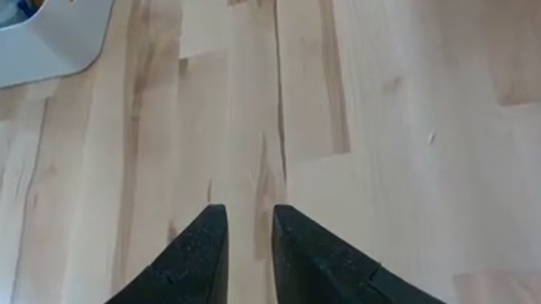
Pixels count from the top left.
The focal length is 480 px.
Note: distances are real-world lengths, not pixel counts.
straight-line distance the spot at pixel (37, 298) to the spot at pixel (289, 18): 291 millimeters
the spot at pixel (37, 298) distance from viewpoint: 346 millimeters
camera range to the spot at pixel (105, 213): 358 millimeters
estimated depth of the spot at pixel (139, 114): 388 millimeters
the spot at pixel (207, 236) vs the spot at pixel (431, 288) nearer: the spot at pixel (207, 236)
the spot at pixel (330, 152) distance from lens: 320 millimeters
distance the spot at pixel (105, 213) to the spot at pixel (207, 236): 298 millimeters
